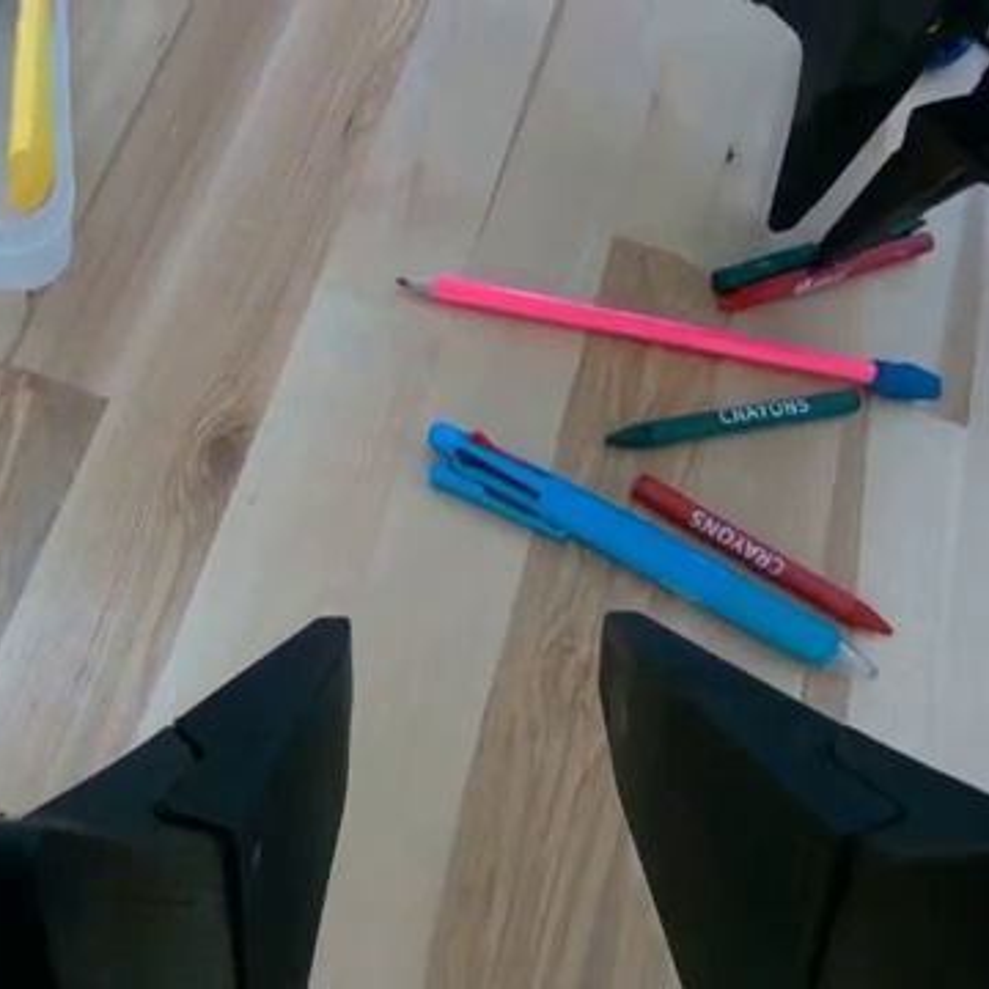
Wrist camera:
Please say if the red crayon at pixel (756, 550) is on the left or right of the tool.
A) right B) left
A
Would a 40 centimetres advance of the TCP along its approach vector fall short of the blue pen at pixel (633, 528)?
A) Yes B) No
B
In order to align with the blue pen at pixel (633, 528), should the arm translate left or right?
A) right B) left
A
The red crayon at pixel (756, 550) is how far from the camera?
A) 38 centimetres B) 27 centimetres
B
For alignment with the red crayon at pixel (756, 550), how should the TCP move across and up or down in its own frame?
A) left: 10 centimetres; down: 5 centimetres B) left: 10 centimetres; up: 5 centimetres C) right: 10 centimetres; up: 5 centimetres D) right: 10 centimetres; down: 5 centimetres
D
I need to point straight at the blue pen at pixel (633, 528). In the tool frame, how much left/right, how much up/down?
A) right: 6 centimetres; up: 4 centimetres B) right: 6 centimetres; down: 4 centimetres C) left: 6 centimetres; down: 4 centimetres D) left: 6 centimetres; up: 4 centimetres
B
